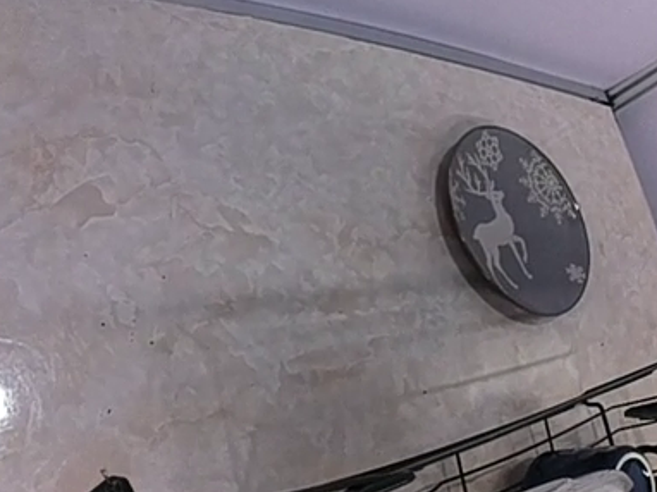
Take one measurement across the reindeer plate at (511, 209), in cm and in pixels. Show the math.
True span ≈ 21.1 cm
Edges: (475, 128), (552, 315)
Span in pixels = √((552 − 475)² + (315 − 128)²) = 202 px
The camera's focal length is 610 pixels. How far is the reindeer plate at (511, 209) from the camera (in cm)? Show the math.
Depth = focal length × true span / span in pixels = 610 × 21.1 / 202 = 63.7 cm
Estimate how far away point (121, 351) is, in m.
0.353
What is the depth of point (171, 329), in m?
0.380
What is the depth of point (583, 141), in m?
0.812
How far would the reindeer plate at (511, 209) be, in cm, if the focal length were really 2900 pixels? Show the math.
Depth = focal length × true span / span in pixels = 2900 × 21.1 / 202 = 302.9 cm
